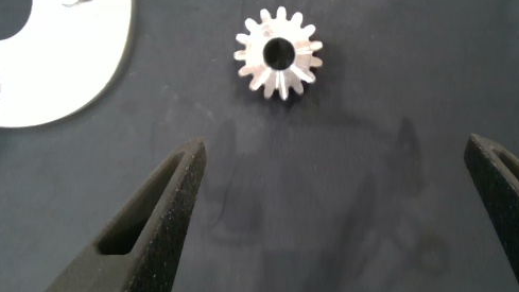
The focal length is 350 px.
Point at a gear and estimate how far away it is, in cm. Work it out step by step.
Pixel: (277, 56)
Opposite edges: (278, 9), (278, 92)
Size in pixels = 92 - 9 = 83 px
Actual size ≈ 3.9 cm
Distance from the camera = focal length · actual size / size in pixels = 350 · 3.9 / 83 = 16.4 cm
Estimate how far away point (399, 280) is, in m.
0.231
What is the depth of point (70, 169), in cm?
20.3
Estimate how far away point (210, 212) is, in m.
0.213
